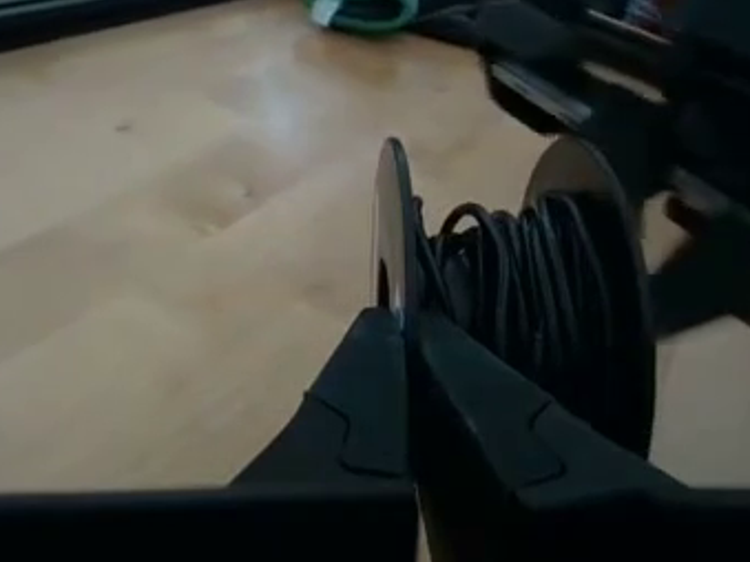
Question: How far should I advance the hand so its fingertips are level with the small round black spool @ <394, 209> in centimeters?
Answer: 2

